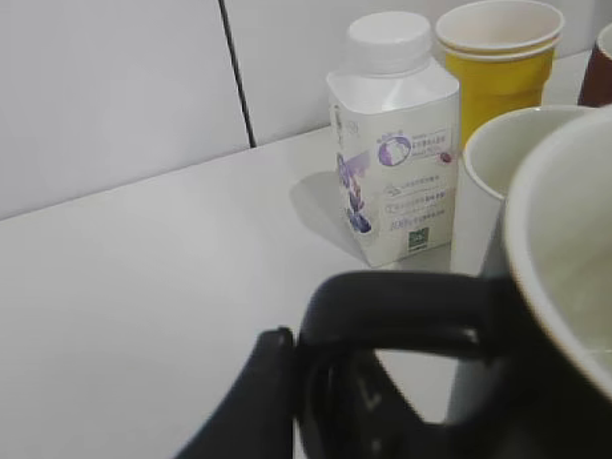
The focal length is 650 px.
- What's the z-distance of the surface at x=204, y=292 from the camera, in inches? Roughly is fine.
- 14 in
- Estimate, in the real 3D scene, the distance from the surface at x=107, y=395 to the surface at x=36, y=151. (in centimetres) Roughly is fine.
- 19 cm
